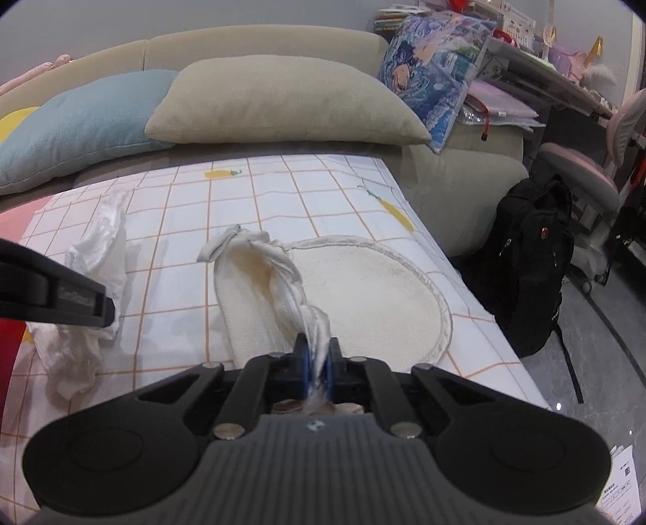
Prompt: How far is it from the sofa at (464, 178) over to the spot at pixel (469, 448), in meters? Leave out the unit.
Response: 0.633

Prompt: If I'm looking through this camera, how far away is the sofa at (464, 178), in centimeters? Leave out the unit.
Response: 56.5

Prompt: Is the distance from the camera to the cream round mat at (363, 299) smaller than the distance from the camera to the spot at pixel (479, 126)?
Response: Yes

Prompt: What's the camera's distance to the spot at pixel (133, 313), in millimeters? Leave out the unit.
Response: 185

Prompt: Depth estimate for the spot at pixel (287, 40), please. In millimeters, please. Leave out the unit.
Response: 862

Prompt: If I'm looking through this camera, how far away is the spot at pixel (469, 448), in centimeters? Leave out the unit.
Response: 4.7

